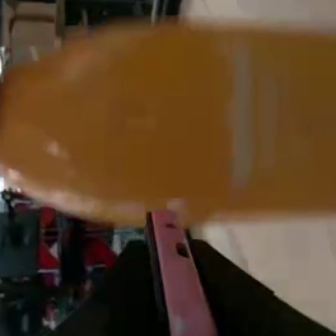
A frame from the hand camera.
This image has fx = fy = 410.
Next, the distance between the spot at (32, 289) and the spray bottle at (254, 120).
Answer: 345.5 centimetres
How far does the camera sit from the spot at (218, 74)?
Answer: Maybe 12.5 centimetres.
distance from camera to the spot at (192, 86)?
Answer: 12.3 centimetres from the camera.
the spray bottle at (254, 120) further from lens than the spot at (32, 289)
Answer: no
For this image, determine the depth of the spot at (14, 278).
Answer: Close to 315.8 centimetres.
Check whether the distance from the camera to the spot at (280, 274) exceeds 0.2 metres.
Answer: yes
